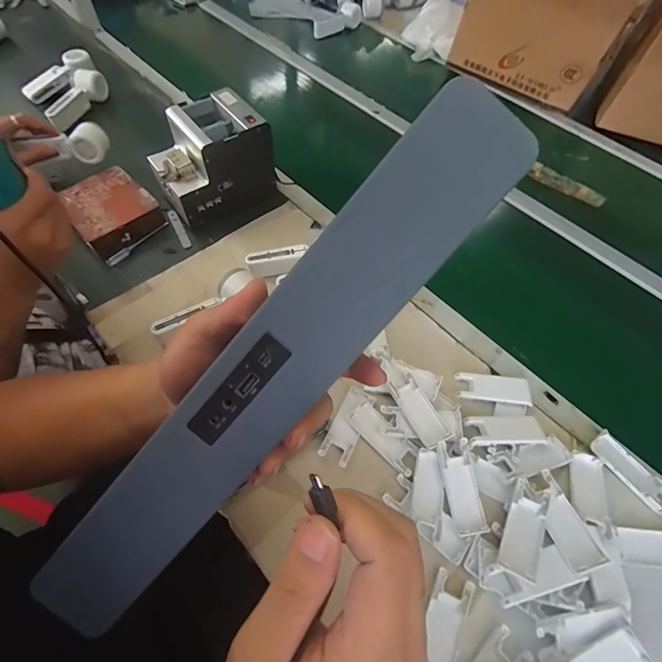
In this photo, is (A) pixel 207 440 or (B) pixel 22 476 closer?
(A) pixel 207 440

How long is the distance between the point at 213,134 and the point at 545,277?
0.653 m

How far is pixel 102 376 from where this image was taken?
0.306 m

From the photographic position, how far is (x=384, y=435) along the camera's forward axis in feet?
1.604

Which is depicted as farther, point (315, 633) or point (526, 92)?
point (526, 92)

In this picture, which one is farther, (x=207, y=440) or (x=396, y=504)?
(x=396, y=504)

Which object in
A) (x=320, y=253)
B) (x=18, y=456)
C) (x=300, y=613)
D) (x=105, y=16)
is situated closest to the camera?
(x=300, y=613)

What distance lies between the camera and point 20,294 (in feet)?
1.389

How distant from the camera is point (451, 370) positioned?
56.2 centimetres

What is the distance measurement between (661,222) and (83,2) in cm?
162.5

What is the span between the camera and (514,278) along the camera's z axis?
0.732 m

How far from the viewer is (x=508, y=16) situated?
871 mm

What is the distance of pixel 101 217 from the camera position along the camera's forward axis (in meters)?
0.628

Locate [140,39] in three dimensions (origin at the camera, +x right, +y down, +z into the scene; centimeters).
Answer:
(-67.3, -102.8, 132.2)

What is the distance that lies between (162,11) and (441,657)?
5.790 feet

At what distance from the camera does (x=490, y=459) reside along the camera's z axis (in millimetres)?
482

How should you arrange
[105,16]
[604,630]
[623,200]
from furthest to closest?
[105,16], [623,200], [604,630]

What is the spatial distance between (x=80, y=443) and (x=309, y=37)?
143.2 cm

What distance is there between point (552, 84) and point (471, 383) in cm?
82.5

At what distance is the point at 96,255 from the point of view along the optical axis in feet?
2.055

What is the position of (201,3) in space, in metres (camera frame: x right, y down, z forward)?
(-0.401, -1.009, 1.156)

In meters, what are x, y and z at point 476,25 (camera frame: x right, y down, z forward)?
(0.357, -0.746, 0.916)

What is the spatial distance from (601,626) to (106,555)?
0.480 meters
